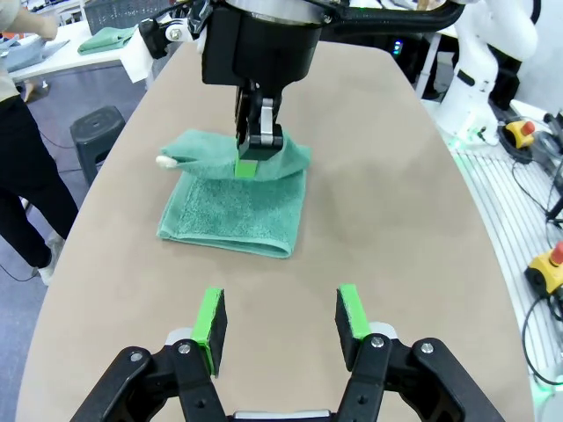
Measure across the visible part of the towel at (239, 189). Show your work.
Actual span ≈ 17.7 cm
Edges: (180, 180), (304, 199)
Apparent span = √((304 − 180)² + (199 − 180)²) = 125 px
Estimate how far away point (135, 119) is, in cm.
54.4
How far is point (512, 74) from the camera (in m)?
1.94
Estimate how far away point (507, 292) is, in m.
0.34
